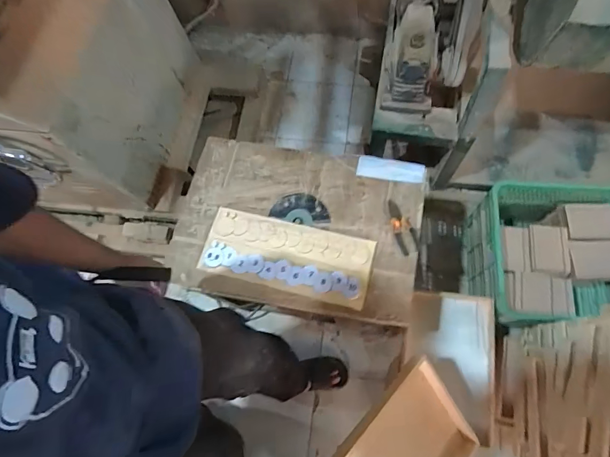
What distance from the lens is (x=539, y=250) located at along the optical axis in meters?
1.04

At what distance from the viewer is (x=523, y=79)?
1.38 metres

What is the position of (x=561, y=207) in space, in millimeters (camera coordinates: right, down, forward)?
(826, -67, 1093)

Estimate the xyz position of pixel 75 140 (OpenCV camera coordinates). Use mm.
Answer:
(-555, -216, 951)

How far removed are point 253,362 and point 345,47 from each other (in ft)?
4.68

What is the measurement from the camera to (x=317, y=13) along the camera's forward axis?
1.60m

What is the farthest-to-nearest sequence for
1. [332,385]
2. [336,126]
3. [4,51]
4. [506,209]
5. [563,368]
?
[336,126], [506,209], [332,385], [4,51], [563,368]

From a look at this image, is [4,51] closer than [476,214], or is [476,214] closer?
[4,51]

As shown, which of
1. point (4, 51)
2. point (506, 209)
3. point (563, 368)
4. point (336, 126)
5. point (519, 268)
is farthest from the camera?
point (336, 126)

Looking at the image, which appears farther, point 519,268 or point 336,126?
point 336,126

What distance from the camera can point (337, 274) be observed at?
0.84 m

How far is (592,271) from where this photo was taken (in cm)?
101.3

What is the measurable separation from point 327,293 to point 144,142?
83.0cm

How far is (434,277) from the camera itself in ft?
4.11

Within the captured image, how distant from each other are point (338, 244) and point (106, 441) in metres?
0.57

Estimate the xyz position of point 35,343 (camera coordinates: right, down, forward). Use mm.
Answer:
(-181, 78, 268)

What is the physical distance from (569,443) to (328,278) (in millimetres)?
570

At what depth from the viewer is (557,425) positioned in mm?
732

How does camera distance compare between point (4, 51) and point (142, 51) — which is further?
point (142, 51)

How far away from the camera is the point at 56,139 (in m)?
0.94

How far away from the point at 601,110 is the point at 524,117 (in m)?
0.38

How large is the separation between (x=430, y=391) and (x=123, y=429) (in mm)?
611

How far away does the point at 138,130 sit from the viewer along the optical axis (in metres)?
1.21
